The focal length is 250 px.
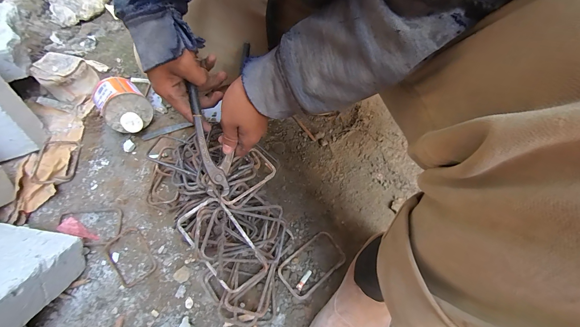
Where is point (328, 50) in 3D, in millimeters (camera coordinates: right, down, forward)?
(34, -101, 223)

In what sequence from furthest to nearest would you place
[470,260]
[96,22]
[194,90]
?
[96,22] > [194,90] > [470,260]

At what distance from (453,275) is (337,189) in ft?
1.224

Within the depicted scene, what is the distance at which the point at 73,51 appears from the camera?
73.6cm

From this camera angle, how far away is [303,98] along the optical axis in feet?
0.852

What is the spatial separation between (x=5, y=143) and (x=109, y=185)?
0.722 ft

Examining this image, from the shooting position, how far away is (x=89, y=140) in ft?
1.935

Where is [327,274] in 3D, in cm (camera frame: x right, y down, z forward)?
(6.8, 20.1, 45.2)

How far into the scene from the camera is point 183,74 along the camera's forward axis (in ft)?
0.995

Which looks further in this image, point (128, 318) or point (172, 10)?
point (128, 318)

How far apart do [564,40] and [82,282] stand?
25.04 inches

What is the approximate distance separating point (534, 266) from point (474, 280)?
4.8 cm

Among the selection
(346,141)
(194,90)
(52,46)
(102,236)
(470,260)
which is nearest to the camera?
(470,260)

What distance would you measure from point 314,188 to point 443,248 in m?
0.378

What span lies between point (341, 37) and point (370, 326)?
377mm

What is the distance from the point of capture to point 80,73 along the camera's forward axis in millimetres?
625

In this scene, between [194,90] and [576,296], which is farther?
[194,90]

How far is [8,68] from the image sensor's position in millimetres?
557

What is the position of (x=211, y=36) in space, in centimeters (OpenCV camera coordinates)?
(-12.0, -19.2, 38.0)

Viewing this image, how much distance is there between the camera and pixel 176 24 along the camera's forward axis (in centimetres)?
28.9

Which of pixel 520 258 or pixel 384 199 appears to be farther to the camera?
pixel 384 199

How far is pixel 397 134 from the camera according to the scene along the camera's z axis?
1.985 feet

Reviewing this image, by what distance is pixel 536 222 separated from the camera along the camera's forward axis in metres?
0.111
